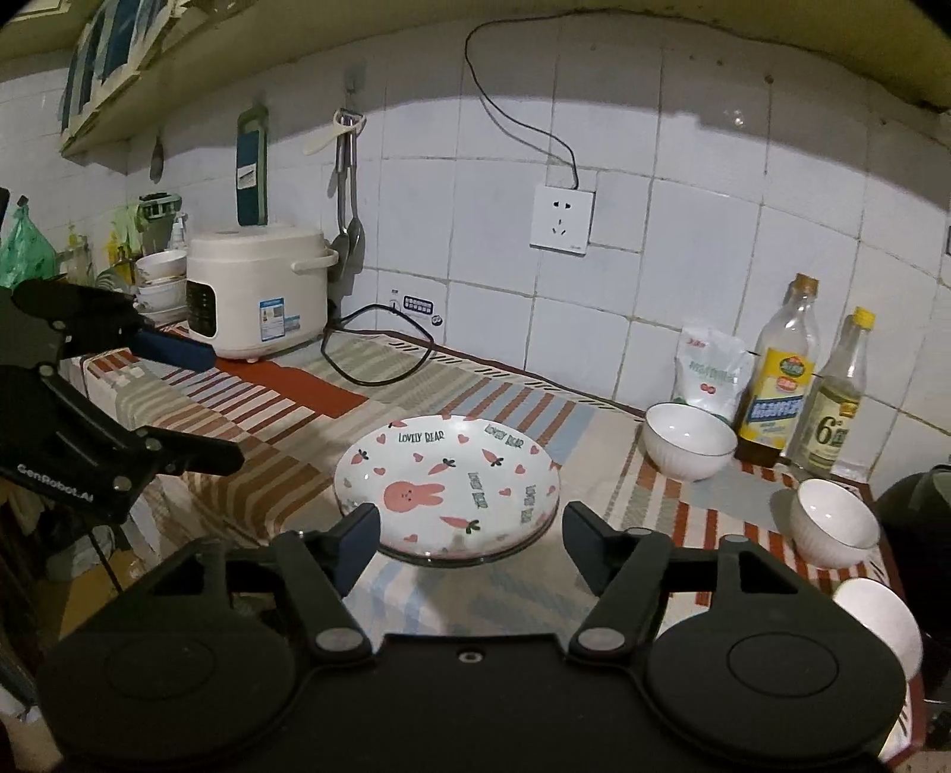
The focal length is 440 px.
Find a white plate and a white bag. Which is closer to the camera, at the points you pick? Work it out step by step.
White plate: pixel (460, 489), depth ≈ 41.1 cm
White bag: pixel (714, 363), depth ≈ 53.9 cm
Depths: 41.1 < 53.9
Closer to the camera: white plate
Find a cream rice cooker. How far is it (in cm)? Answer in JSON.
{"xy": [255, 294], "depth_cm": 61.8}
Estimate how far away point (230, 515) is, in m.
0.41
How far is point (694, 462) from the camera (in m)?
0.43
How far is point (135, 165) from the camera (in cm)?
109.0
